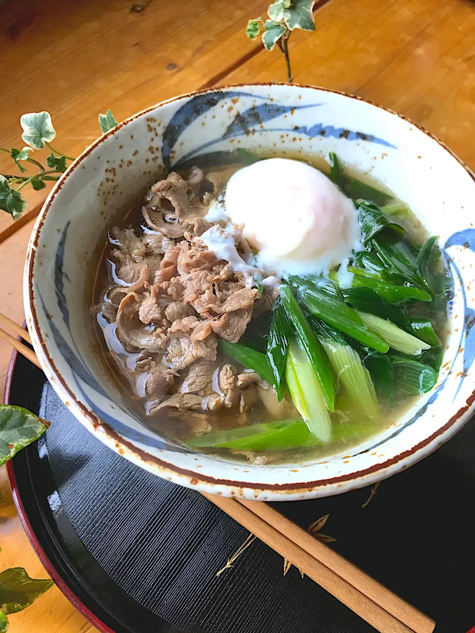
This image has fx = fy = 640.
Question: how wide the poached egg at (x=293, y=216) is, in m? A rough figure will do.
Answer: around 0.05 m

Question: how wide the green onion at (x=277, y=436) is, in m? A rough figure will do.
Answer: around 0.01 m

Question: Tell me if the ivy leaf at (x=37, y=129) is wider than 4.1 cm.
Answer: no

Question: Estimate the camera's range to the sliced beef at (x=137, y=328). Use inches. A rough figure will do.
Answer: around 10 in

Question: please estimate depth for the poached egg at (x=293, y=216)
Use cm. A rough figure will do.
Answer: around 28 cm

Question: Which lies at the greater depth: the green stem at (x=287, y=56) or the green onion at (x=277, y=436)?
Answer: the green stem

